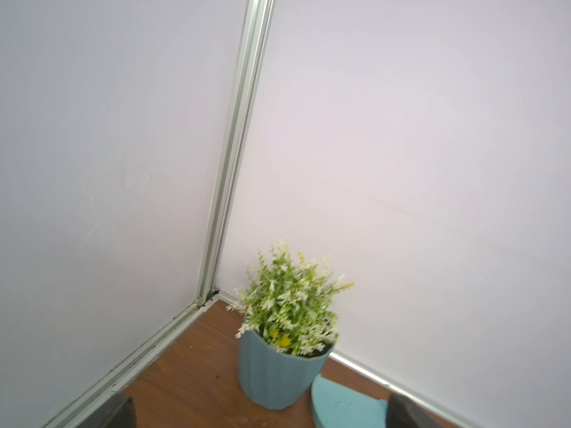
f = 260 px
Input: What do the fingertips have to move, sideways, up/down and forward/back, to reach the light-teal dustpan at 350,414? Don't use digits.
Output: fifteen centimetres to the right, thirty-one centimetres down, nineteen centimetres forward
